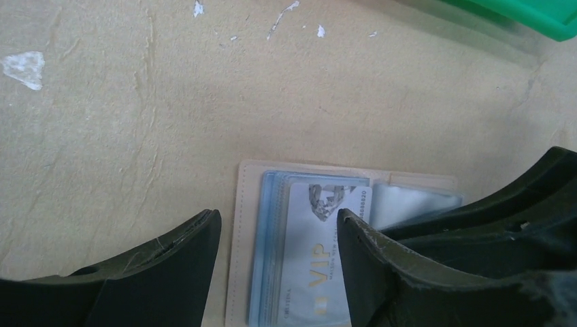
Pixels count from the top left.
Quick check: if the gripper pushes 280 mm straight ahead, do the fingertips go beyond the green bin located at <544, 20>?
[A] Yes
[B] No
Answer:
A
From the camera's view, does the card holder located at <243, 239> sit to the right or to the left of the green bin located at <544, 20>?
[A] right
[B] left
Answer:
B
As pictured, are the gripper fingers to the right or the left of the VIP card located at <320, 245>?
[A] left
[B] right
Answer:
A
